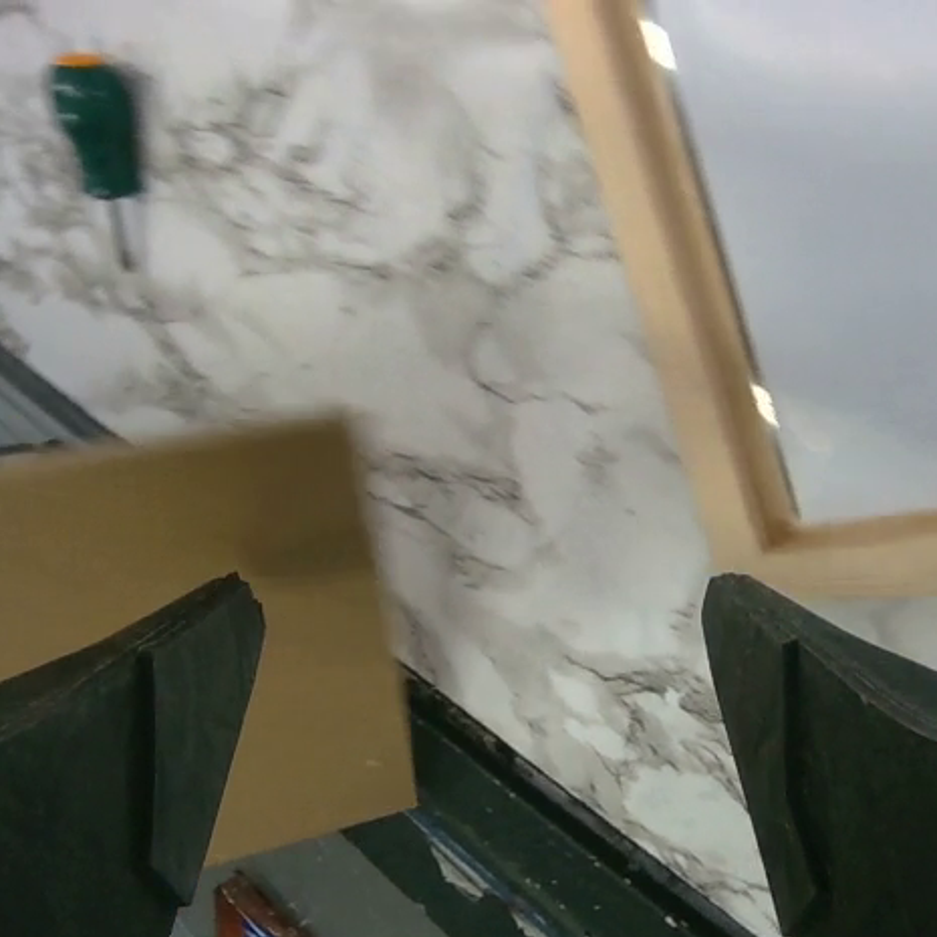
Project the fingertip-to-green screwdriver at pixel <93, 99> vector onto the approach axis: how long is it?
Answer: About 278 mm
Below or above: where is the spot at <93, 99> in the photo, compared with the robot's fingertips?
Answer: Above
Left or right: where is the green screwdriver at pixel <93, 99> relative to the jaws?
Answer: Left
